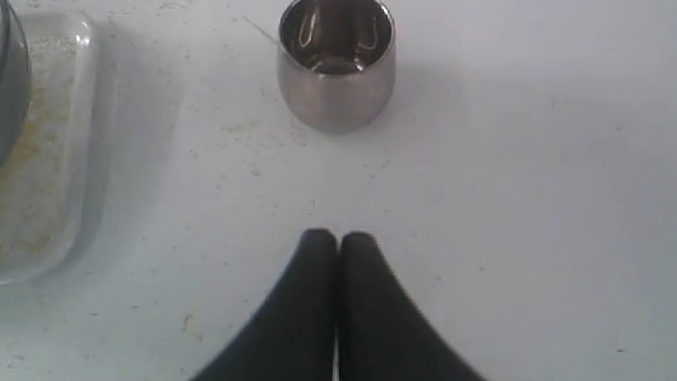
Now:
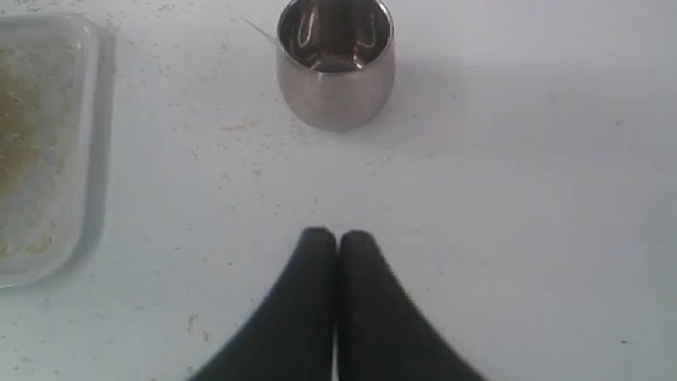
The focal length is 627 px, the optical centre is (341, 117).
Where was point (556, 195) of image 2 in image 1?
[556, 201]
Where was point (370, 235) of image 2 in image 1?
[371, 236]
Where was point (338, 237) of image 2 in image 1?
[339, 238]
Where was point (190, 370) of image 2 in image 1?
[185, 371]
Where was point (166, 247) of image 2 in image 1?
[163, 247]
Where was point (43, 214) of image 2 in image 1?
[40, 212]
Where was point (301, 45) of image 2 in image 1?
[302, 46]
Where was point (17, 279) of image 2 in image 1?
[12, 277]
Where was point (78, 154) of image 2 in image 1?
[76, 152]
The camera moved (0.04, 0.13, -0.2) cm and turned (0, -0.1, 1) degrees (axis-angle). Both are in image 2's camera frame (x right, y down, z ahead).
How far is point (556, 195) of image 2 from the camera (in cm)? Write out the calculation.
Same point in image 1: (556, 201)
Lens distortion: small
Without the rotation = (556, 201) rotated by (0, 0.1, -1) degrees = (559, 197)
Parallax in x = 559 − 556 = 3 px, too small to triangulate
Depth ≈ 38.9 cm
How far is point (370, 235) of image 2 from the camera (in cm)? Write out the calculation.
Same point in image 1: (371, 236)
Lens distortion: small
Without the rotation = (371, 236) rotated by (0, 0.1, -1) degrees = (374, 235)
Parallax in x = 374 − 370 = 4 px, too small to triangulate
Depth ≈ 37.9 cm
